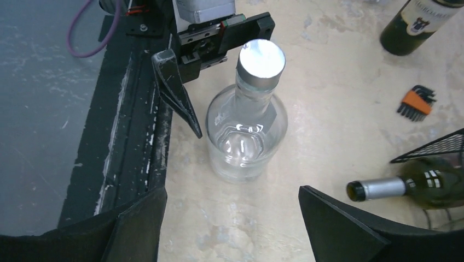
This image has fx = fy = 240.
**Question:** If a sideways scanning beam hits the wine bottle seen at [429, 181] after the silver cap seen at [261, 57], is it travelling toward the right or left?
A. right
B. left
**Answer:** A. right

**Question:** The wine bottle seen at [429, 181] would vanish from the frame earliest under a pan in which direction, right or left?
A. right
B. left
**Answer:** B. left

**Question:** If the camera moved only as far as the silver cap seen at [261, 57] is away, would it still fall short of the wine bottle seen at [429, 181]?
A. no
B. yes
**Answer:** B. yes

